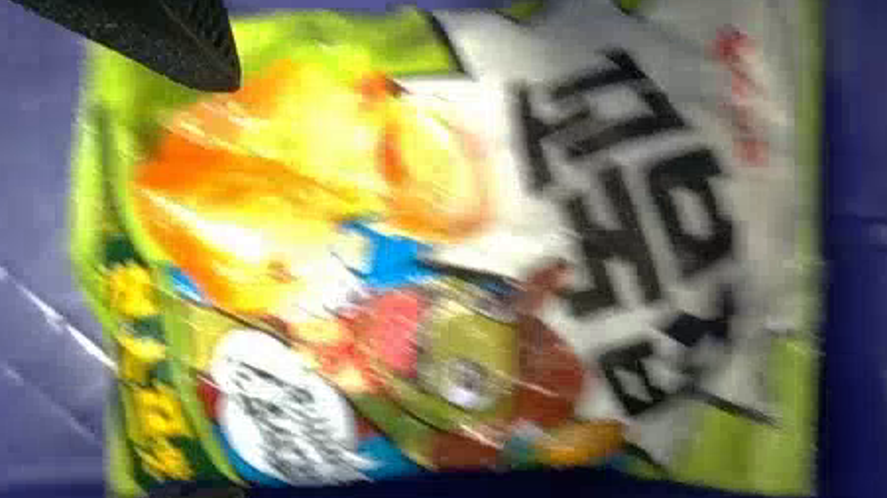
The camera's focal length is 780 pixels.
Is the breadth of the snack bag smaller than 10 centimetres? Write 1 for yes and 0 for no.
0

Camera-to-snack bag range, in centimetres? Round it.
22 centimetres

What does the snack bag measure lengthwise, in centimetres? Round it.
23 centimetres

